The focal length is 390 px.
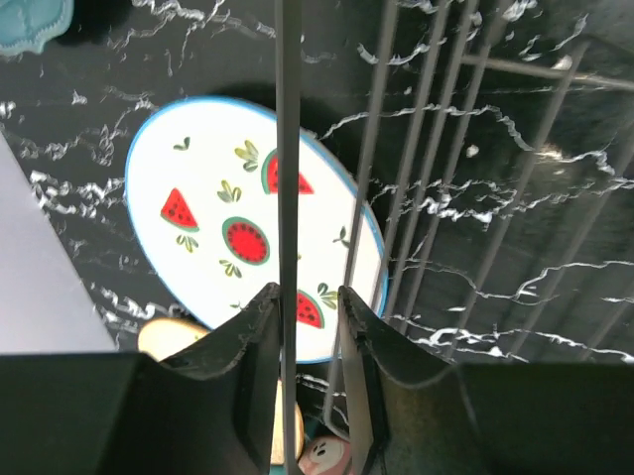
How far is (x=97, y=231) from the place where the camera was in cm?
37.5

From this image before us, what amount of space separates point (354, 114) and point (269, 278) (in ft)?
0.455

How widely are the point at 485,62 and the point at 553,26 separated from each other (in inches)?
1.05

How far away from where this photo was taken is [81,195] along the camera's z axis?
354 millimetres

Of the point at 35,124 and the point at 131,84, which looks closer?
the point at 131,84

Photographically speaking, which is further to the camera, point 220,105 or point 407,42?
point 220,105

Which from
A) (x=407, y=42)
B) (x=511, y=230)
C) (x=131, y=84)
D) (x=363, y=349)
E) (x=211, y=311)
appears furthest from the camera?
(x=211, y=311)

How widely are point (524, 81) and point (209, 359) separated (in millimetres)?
170

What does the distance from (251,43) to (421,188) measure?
0.400 feet

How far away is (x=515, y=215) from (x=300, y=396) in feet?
0.872

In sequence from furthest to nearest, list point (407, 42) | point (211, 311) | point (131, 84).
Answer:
point (211, 311), point (131, 84), point (407, 42)

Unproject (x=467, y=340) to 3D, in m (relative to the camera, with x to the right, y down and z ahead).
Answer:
(0.099, 0.068, 0.251)

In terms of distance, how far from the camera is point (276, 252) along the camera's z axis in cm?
27.3

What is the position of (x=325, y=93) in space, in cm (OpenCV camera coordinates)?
(0.5, -7.7, 20.7)

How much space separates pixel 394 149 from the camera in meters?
0.206

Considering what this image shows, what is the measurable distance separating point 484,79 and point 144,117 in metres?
0.221

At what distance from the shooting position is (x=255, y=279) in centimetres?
29.7

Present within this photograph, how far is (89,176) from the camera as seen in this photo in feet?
1.095

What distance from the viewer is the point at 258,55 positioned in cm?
21.2

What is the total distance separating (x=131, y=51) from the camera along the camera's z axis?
0.811 ft

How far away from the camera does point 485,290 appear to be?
226 millimetres

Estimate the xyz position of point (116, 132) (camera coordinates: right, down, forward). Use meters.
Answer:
(-0.152, -0.080, 0.292)

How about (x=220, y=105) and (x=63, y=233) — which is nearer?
(x=220, y=105)
